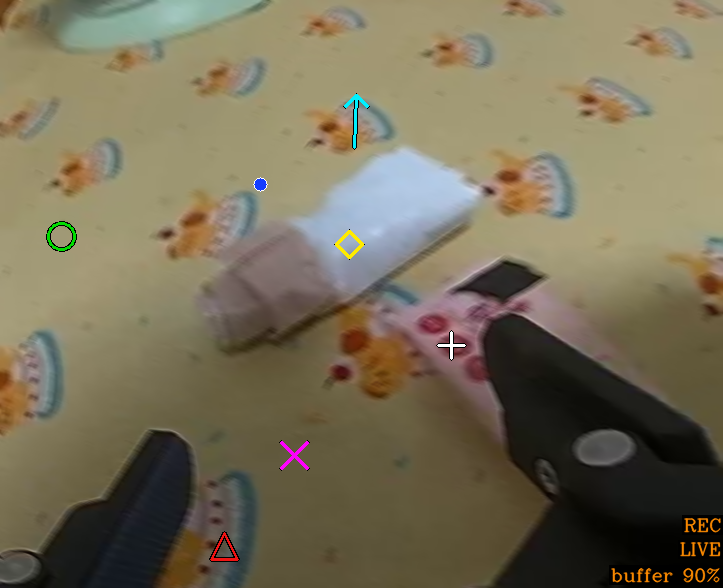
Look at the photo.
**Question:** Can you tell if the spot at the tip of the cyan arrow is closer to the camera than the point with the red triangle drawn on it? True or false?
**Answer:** False

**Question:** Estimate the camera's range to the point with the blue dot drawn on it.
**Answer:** 0.241 metres

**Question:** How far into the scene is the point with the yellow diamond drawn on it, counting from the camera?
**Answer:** 0.187 metres

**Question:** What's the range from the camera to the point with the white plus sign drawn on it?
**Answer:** 0.171 metres

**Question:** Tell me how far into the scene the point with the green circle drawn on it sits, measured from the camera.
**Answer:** 0.229 metres

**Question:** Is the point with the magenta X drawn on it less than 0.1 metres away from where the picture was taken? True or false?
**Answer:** False

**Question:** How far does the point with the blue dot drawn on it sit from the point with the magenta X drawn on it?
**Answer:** 0.117 metres

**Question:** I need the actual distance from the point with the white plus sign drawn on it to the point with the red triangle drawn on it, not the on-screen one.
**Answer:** 0.079 metres

